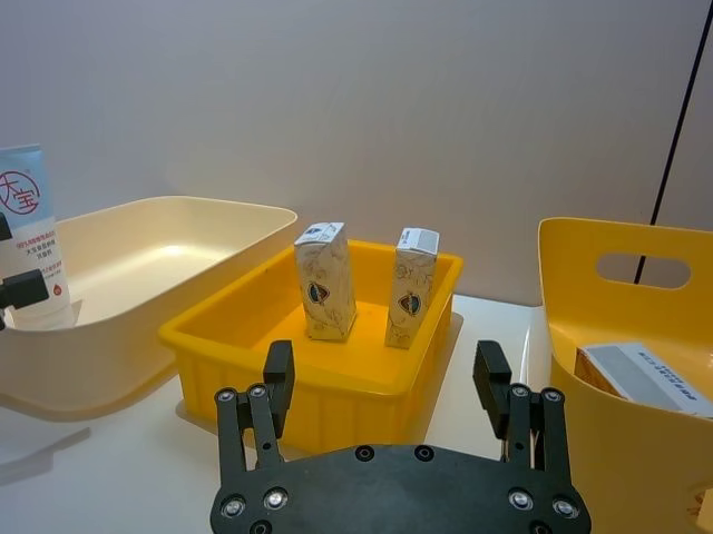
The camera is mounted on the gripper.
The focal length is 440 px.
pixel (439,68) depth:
45.6 cm
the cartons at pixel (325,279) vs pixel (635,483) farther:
the cartons at pixel (325,279)
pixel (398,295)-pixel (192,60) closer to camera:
pixel (398,295)
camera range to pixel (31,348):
29.0 cm
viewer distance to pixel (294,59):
50.6 cm
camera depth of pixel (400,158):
50.4 cm
